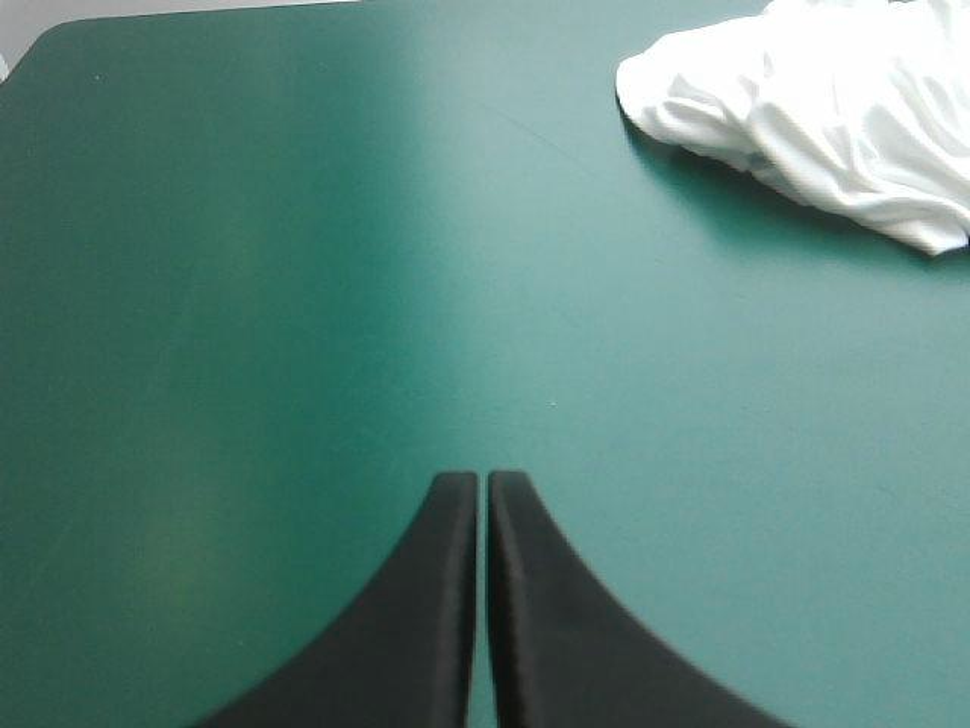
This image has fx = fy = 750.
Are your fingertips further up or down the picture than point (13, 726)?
Up
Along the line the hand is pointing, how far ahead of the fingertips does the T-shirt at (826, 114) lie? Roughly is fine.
~33 centimeters
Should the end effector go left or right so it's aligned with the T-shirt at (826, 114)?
Right
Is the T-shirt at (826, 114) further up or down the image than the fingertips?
Up
